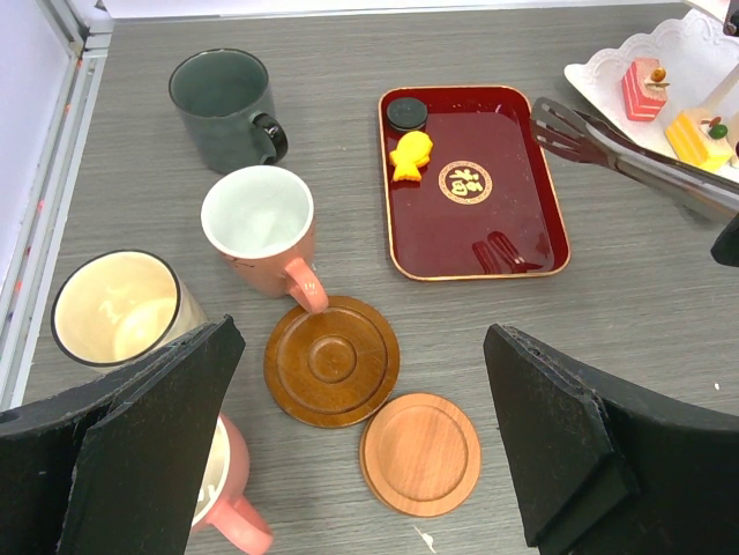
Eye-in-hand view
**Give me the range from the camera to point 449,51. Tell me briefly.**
Depth: 0.558 m.

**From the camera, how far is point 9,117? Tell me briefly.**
Depth: 0.484 m.

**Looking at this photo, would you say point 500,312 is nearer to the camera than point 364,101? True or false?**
true

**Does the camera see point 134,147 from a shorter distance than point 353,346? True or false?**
false

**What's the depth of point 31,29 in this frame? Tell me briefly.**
Approximately 0.528 m.

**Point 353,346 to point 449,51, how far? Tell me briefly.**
~0.401 m

